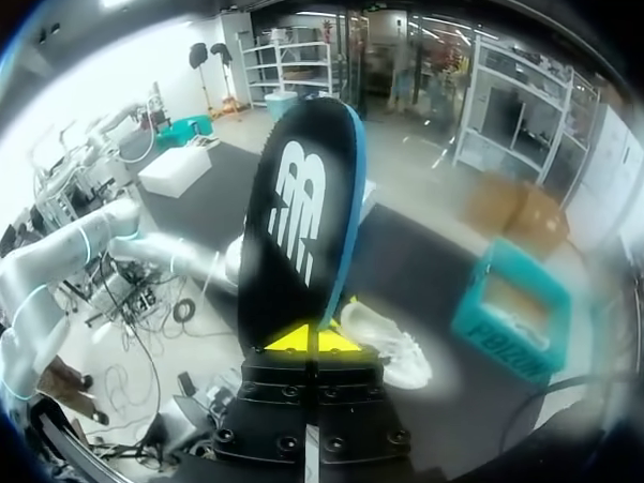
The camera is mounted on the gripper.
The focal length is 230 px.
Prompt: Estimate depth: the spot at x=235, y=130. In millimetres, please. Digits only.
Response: 3535

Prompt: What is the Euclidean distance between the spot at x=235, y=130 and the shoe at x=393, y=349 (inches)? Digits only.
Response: 165.3

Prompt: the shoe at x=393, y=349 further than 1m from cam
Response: No.

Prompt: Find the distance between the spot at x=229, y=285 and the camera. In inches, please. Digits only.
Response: 22.5

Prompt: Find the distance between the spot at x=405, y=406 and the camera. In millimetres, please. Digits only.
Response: 422

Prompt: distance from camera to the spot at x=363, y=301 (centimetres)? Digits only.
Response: 62.2

